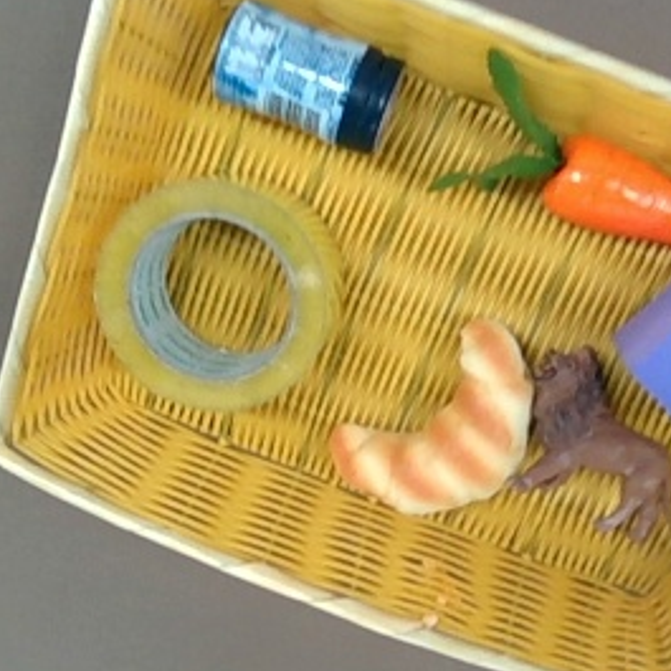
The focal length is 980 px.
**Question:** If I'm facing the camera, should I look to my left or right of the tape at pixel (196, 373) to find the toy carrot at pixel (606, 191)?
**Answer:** Left

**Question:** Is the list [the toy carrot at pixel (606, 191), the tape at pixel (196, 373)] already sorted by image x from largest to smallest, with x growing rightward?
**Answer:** Yes

